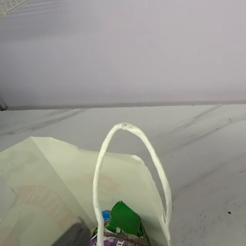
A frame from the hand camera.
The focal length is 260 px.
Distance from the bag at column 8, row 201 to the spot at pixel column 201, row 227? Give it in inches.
11.3 in.
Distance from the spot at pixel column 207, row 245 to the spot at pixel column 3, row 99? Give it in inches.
30.5 in.
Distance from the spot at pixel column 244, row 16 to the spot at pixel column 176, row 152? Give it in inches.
12.1 in.
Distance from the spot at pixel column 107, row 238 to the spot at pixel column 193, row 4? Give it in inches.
16.6 in.
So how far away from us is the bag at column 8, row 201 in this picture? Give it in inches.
13.0 in.
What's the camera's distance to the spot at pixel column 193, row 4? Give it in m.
0.501 m.
